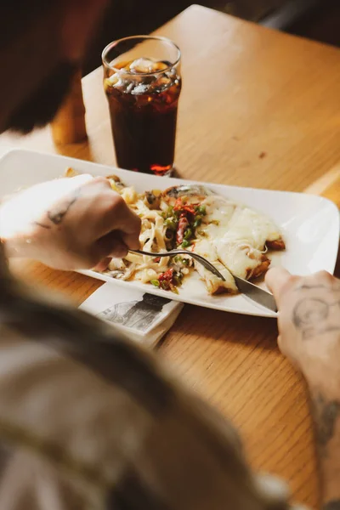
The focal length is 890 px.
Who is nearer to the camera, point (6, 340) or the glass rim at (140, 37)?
point (6, 340)
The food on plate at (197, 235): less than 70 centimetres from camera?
nope
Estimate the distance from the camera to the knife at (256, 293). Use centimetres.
86.4
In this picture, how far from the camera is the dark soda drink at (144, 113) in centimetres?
96.6
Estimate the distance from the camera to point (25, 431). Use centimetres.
48.2
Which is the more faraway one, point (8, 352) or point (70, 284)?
point (70, 284)
